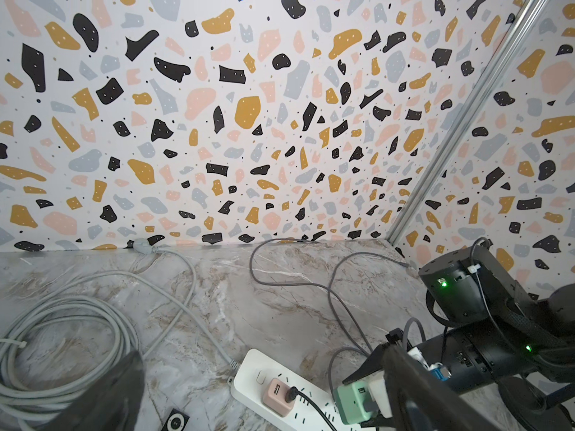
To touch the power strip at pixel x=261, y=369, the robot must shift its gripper 0 in left, 12 in down and 8 in forward.
